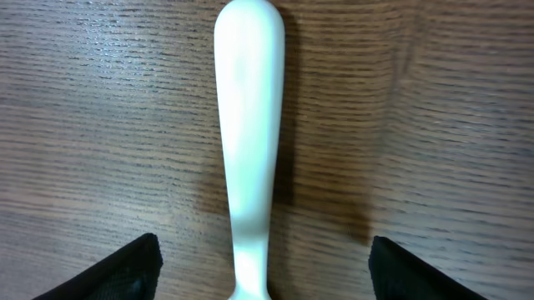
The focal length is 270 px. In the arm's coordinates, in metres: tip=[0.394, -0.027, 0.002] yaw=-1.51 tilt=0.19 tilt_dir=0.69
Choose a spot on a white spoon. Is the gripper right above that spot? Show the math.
White spoon: at (249, 26)
Going straight down, the gripper lands at: (266, 234)
Offset right in the picture ≈ -0.007 m
Offset up in the picture ≈ 0.073 m
Picture right, in the arm's axes = (cos(yaw), sin(yaw)) = (cos(-1.51), sin(-1.51)) = (0.061, -0.998)
Picture up, in the arm's axes = (-sin(yaw), cos(yaw)) = (0.998, 0.061)
Move = offset right × picture right + offset up × picture up = -0.007 × (0.061, -0.998) + 0.073 × (0.998, 0.061) = (0.072, 0.011) m
Goal = tip + move = (0.394, -0.027) + (0.072, 0.011) = (0.466, -0.016) m
Length of the move = √(0.072² + 0.011²) = 0.073 m
Lined up (within 0.02 m)? 0.073 ≥ 0.02, so no
